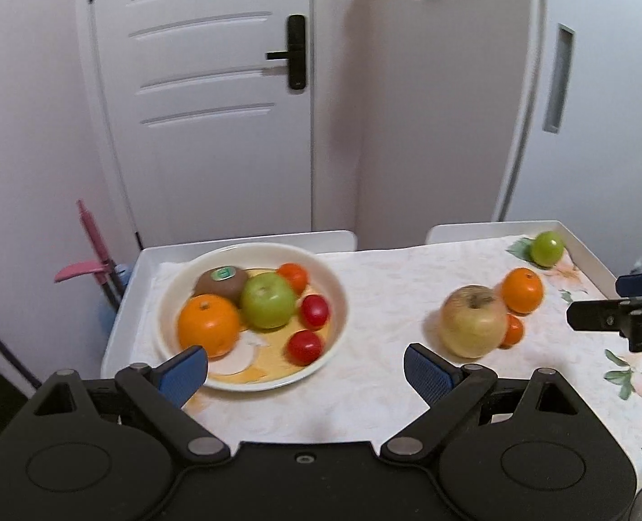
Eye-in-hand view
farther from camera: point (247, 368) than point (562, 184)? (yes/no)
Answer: no
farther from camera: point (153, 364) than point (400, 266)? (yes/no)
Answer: no
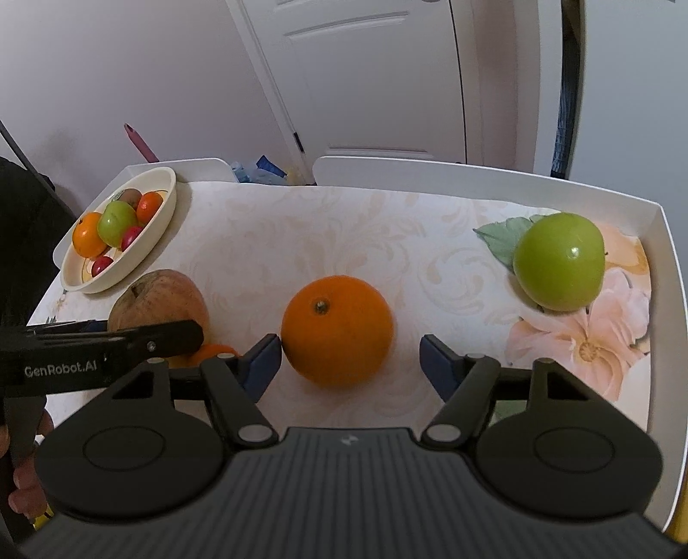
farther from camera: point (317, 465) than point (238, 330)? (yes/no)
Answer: no
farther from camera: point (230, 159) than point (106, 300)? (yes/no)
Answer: yes
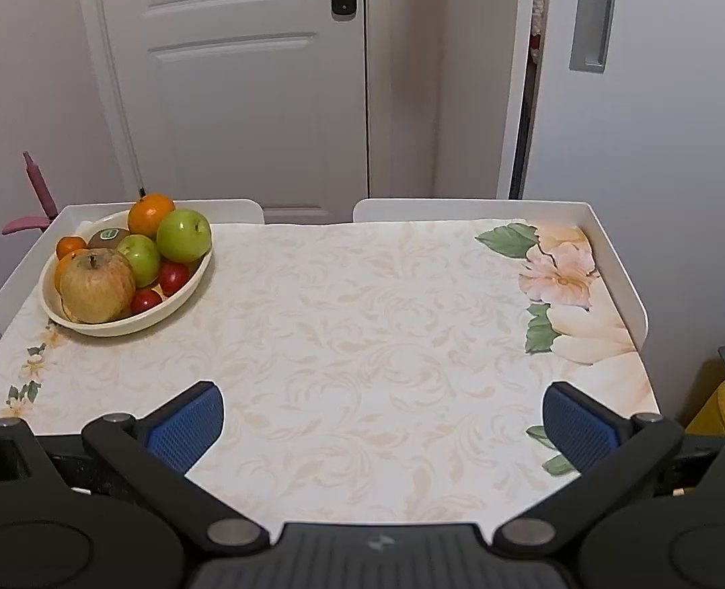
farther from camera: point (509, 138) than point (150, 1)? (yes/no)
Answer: no
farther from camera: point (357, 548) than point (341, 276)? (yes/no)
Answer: no
